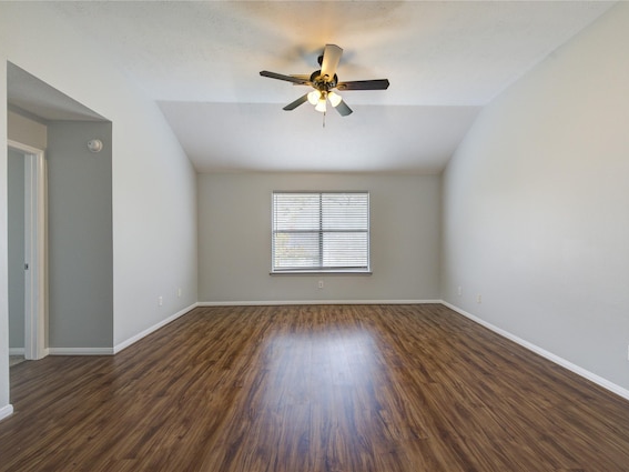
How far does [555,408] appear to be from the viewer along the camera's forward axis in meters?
1.98

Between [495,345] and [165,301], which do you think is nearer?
[495,345]

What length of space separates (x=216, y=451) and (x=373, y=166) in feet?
15.0

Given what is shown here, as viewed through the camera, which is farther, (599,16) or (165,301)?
(165,301)

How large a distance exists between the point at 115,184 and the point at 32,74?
110 cm

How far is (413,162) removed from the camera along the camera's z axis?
5053 mm

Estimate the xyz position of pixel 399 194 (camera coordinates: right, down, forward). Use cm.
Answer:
(159, -76, 533)

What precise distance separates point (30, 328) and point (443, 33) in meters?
4.77

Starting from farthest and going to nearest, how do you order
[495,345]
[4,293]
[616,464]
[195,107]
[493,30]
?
[195,107] > [495,345] > [493,30] > [4,293] > [616,464]

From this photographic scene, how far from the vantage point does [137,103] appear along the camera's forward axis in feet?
11.4

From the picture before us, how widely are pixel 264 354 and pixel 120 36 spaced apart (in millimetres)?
3269

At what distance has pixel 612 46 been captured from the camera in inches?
86.6

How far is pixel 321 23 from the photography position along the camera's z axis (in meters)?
2.43

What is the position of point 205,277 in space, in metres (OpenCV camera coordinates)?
(-1.94, 0.74, 5.26)

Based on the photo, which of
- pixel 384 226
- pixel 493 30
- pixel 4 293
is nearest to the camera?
pixel 4 293

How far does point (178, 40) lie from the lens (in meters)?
2.68

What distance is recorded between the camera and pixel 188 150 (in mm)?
4751

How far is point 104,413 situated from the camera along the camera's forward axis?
2019 millimetres

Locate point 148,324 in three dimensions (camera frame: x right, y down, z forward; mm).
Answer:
(-2074, 1110, 3689)

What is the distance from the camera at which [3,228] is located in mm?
2012

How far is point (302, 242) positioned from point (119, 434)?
3896mm

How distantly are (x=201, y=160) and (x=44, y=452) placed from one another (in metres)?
4.16
